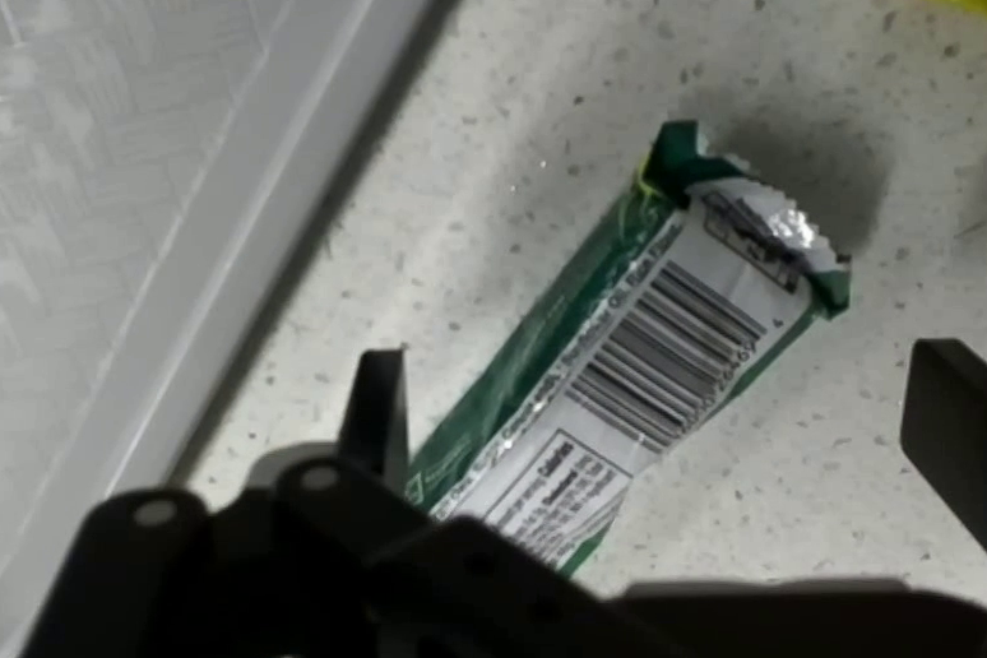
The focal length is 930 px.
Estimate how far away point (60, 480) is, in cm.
20.4
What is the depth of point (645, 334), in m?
0.170
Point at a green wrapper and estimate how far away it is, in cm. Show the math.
Location: (703, 278)
Edges: (539, 301), (701, 422)
Size in pixels = √((701 - 539)² + (422 - 301)²) = 202 px
True size ≈ 3.9 cm
Depth = focal length × true size / size in pixels = 930 × 3.9 / 202 = 18.0 cm
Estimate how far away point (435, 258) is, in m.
0.190
